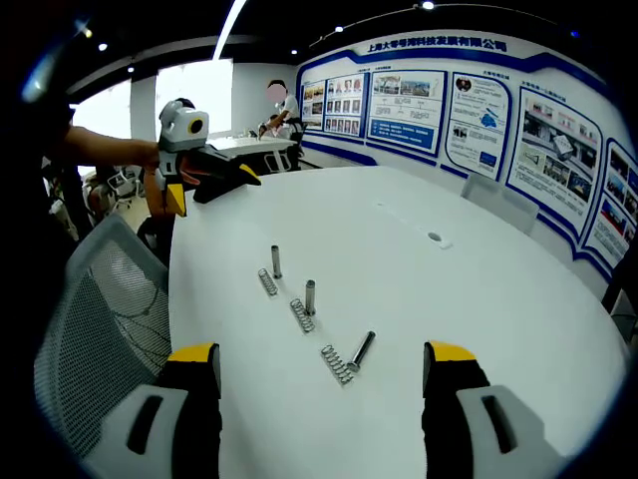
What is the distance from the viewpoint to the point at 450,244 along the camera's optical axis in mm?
468

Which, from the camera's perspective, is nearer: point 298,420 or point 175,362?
point 175,362

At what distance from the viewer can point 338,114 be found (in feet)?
9.96

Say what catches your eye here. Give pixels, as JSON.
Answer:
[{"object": "mesh chair", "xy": [90, 319]}]

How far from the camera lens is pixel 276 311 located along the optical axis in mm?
282

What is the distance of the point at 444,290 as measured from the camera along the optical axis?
330mm

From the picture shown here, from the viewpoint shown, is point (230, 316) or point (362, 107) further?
point (362, 107)

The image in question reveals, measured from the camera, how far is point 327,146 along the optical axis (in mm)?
3579

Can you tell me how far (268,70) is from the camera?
3273mm

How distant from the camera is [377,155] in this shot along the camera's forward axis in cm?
266.6

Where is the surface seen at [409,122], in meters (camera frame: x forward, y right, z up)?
(2.037, 1.033, 1.487)

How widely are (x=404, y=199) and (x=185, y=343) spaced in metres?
0.76

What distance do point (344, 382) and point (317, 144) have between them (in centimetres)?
423.1

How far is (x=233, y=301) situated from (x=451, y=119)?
7.911ft

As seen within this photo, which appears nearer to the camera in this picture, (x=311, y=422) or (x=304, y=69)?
(x=311, y=422)

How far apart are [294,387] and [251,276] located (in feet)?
0.65

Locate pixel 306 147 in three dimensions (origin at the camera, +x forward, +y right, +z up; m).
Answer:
(4.182, -0.347, 2.155)

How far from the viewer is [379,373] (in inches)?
8.24
